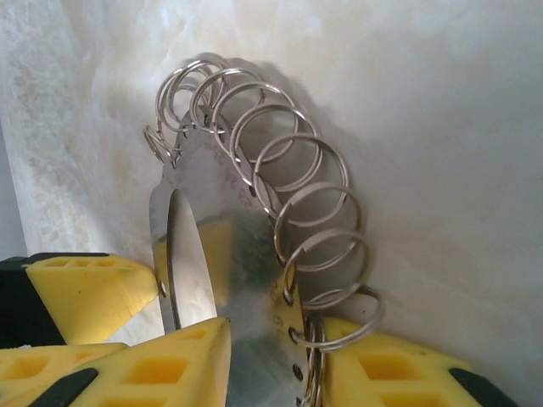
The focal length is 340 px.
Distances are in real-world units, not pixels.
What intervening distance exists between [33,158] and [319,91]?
355 millimetres

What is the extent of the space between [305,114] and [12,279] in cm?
16.2

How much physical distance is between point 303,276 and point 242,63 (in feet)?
0.216

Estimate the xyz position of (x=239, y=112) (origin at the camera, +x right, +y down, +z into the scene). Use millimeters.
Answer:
(-10, -29, 104)

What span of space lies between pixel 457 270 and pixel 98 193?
0.210m

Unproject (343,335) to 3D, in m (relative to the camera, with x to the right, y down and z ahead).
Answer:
(0.017, 0.030, 0.079)

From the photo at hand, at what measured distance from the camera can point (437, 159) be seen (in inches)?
2.62

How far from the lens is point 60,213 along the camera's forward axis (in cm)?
29.8

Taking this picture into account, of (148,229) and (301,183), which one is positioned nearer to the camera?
(301,183)

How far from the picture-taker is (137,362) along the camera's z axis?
0.067 metres

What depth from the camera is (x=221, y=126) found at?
0.100 m

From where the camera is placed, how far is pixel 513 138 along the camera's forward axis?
2.24 inches

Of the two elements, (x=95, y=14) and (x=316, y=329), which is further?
(x=95, y=14)

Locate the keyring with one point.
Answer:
(289,264)

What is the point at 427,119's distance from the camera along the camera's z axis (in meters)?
0.066

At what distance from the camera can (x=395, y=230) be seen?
0.076 metres

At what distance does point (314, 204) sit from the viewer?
0.297ft

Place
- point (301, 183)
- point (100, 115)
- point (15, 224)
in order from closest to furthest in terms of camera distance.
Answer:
point (301, 183) < point (100, 115) < point (15, 224)
